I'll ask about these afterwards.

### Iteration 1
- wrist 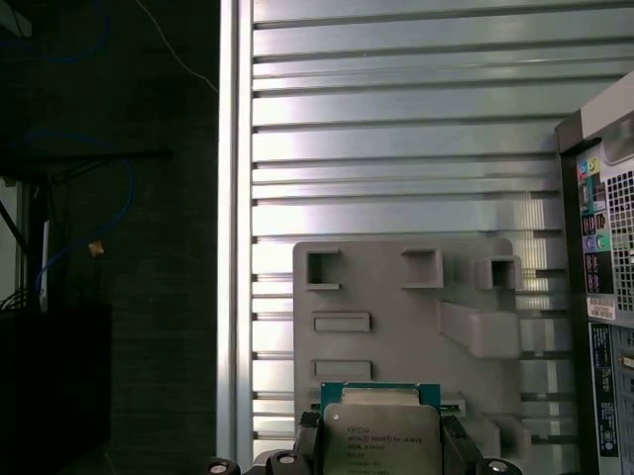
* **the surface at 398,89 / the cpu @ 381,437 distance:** 0.360 metres
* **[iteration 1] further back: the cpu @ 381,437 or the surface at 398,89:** the surface at 398,89

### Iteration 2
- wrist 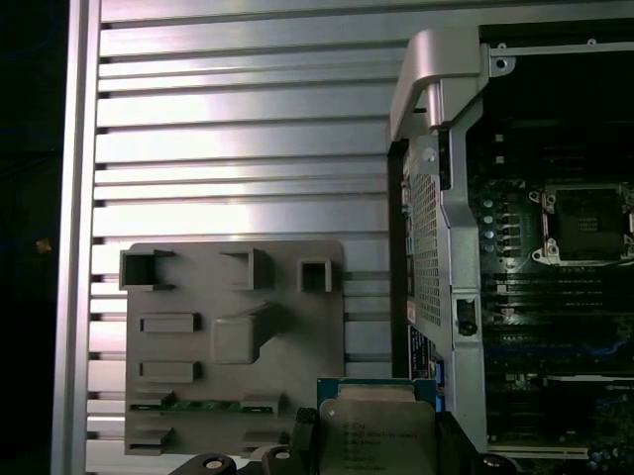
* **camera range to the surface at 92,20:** 0.428 metres
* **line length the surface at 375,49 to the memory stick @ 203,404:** 0.389 metres
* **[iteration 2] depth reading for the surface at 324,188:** 0.393 metres
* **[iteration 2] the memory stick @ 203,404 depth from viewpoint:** 0.371 metres
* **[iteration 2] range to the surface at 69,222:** 0.409 metres
